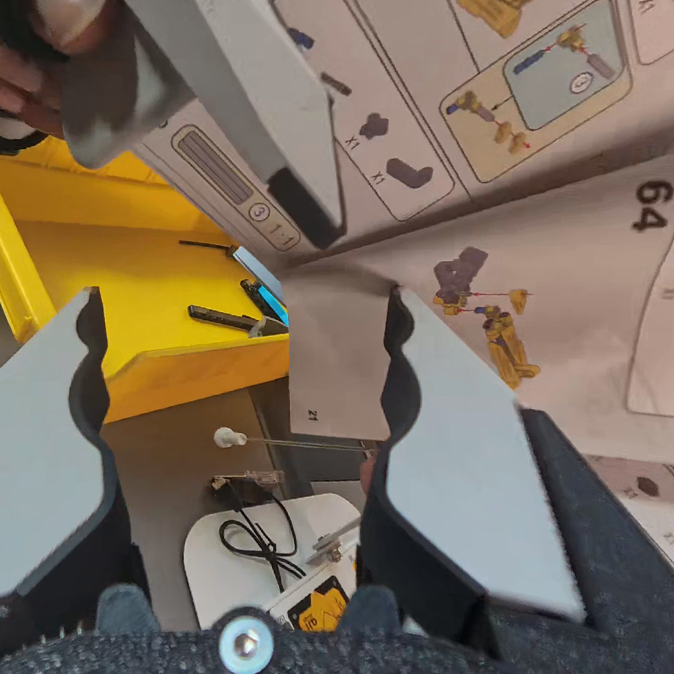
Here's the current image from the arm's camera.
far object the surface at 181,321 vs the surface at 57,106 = surface at 181,321
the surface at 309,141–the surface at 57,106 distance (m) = 0.112
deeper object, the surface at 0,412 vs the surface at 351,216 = surface at 351,216
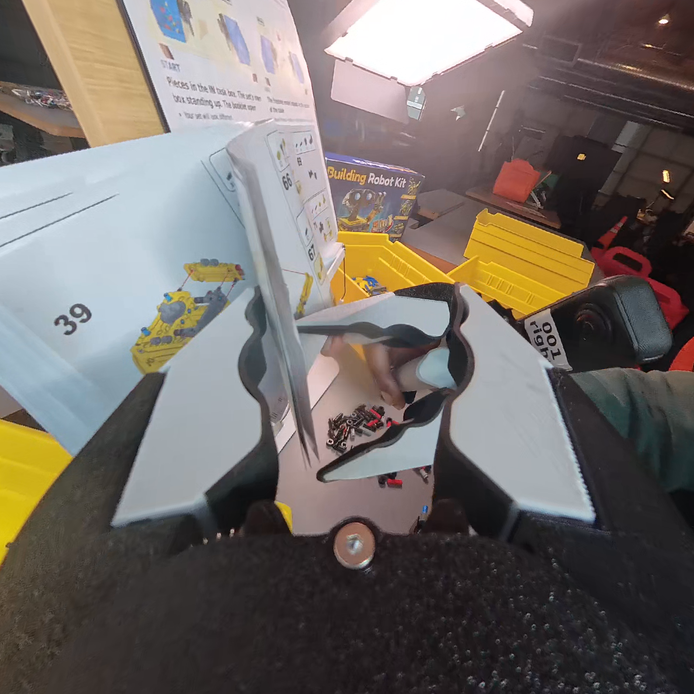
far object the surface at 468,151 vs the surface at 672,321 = surface at 468,151
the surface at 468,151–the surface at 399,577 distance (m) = 4.070
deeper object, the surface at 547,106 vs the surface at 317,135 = surface at 547,106
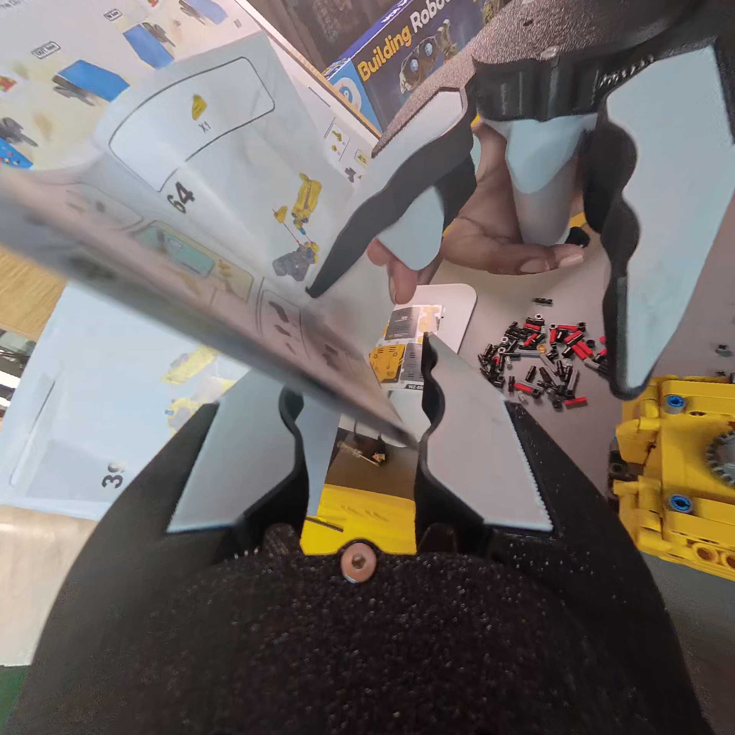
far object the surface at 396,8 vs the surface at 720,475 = surface at 396,8
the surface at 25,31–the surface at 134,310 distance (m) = 0.240
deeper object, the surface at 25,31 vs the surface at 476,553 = surface at 25,31
